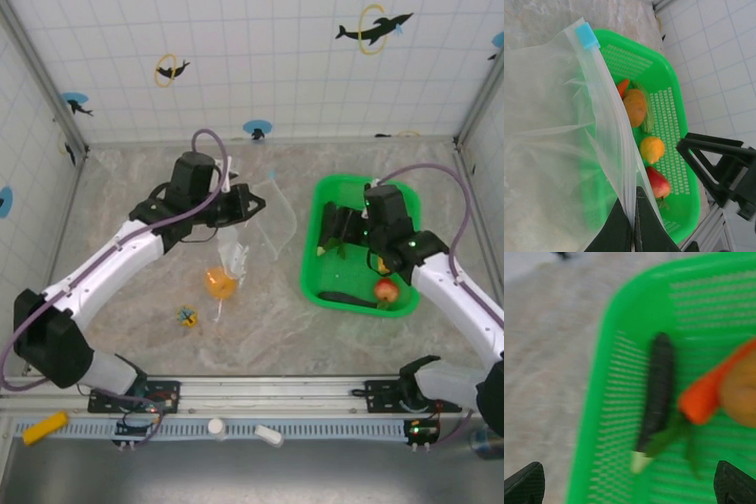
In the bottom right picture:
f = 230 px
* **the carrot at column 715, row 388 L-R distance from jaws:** 3.5 inches right
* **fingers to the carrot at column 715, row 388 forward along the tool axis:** 5.6 inches
